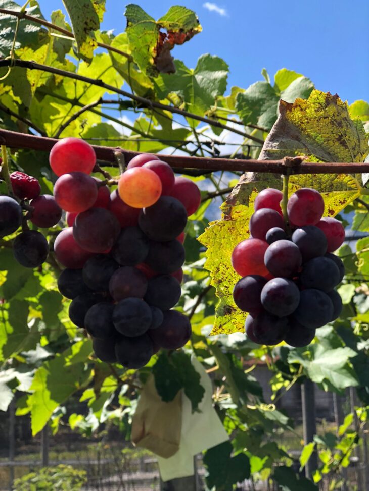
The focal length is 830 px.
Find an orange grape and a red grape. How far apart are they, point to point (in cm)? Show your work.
Orange grape: at (139, 187), depth ≈ 41.0 cm
Red grape: at (72, 156), depth ≈ 42.5 cm
Offset in the image plane ≈ 3.9 cm
Depth offset = 42.5 − 41.0 = 1.5 cm
Total distance = √(offset in the image plane² + depth offset²) = √(3.9² + 1.5²) = 4.2 cm
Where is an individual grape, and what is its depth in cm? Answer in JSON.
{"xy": [163, 219], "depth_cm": 42.1}
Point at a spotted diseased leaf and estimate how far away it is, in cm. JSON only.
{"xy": [291, 139], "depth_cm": 53.2}
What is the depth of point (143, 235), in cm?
43.3
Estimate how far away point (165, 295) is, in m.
0.436
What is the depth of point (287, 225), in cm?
47.5
